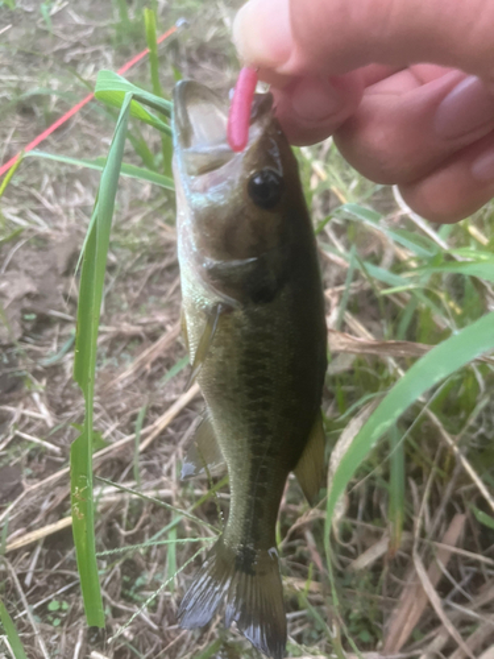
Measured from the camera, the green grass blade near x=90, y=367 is 5.8 in away.
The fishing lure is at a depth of 6.3 in.
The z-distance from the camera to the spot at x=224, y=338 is 7.3 in.
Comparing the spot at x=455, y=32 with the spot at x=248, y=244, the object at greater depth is the spot at x=248, y=244.
